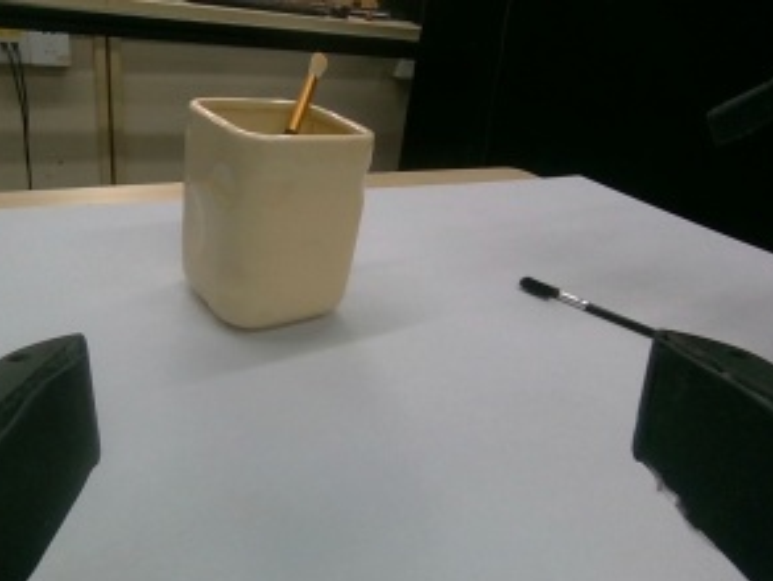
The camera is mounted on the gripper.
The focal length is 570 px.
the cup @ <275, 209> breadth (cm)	9.5
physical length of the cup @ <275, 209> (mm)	135
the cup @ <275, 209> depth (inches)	11.0
